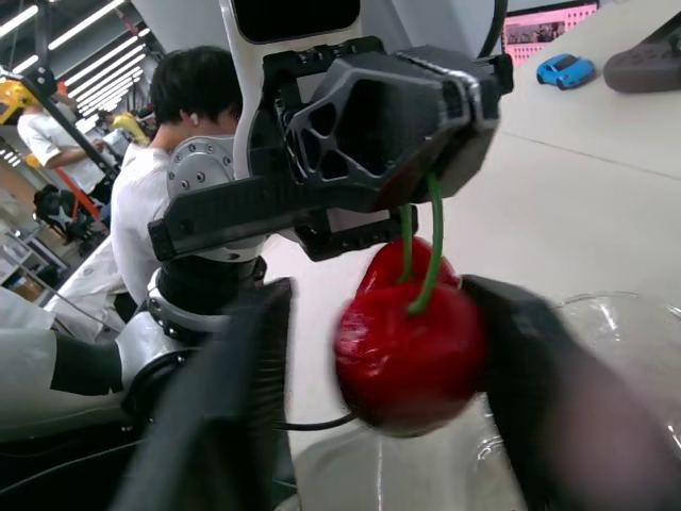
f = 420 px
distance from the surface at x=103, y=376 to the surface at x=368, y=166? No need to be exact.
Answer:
Roughly 11 in.
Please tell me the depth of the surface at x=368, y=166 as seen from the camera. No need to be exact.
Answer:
Roughly 3 in.
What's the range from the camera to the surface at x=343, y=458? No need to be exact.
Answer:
Roughly 12 in.
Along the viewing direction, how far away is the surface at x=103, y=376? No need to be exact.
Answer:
Roughly 11 in.
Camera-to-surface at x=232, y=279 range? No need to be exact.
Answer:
Roughly 11 in.
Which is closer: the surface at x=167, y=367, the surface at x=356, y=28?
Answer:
The surface at x=356, y=28.
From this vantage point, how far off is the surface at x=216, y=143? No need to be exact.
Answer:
Roughly 9 in.
